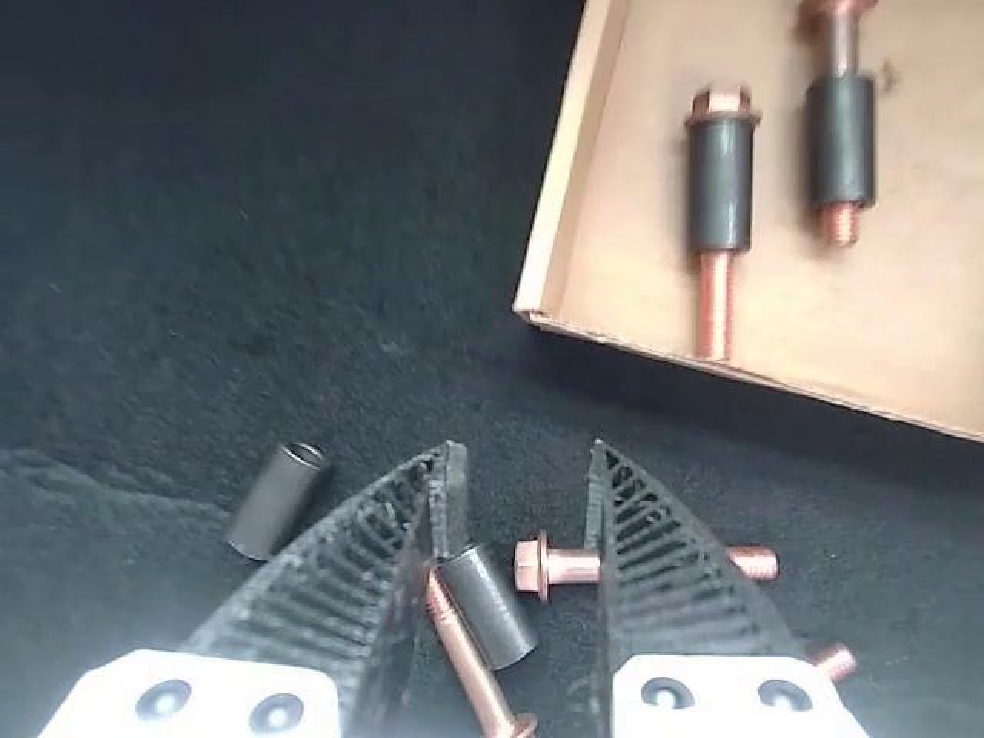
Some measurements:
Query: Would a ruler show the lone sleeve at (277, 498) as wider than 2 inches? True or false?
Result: False
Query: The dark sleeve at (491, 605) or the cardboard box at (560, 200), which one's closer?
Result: The cardboard box
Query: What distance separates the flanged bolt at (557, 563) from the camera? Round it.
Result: 8 inches
